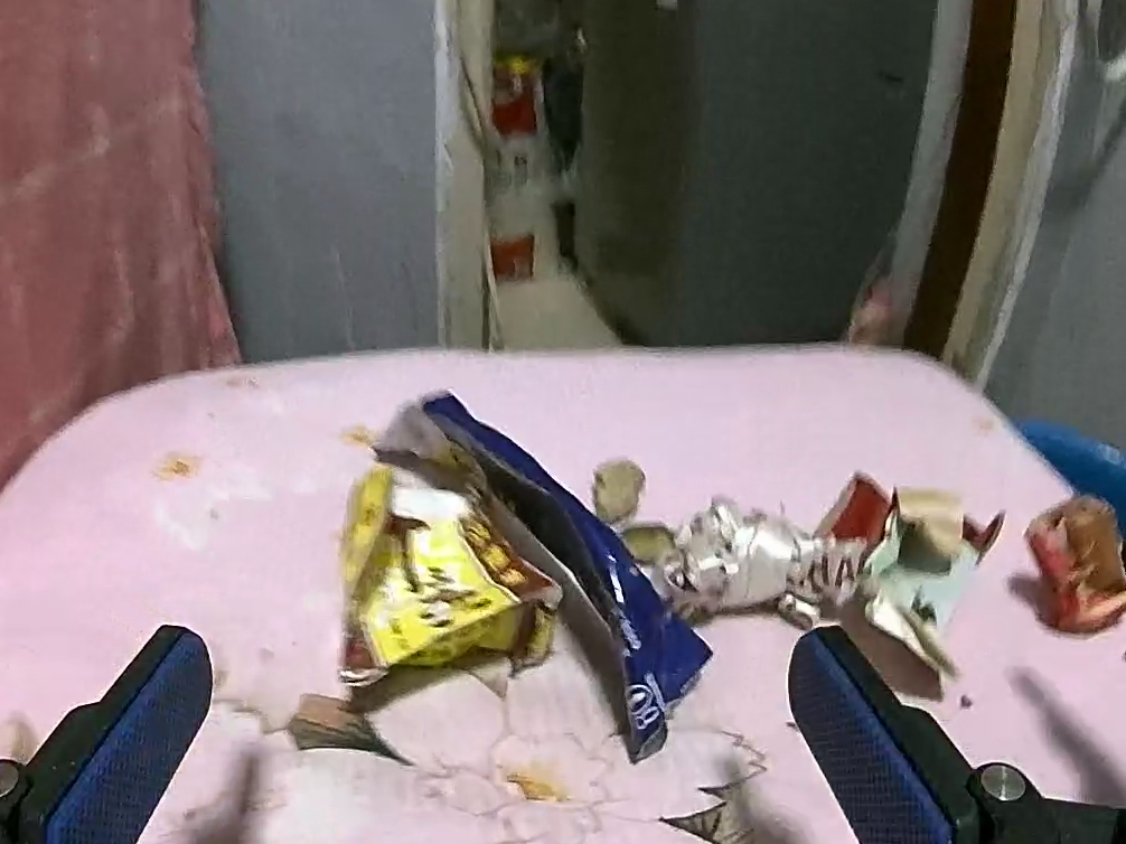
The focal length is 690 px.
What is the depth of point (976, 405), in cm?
27.4
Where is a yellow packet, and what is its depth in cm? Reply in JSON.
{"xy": [429, 578], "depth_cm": 18.1}
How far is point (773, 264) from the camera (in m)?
1.099
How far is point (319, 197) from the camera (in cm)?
60.0
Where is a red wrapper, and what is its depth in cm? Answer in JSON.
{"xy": [1078, 561], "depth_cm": 15.6}
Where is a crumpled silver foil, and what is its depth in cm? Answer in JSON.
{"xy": [737, 561], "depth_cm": 18.1}
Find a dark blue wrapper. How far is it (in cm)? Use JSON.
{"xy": [591, 566], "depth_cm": 15.8}
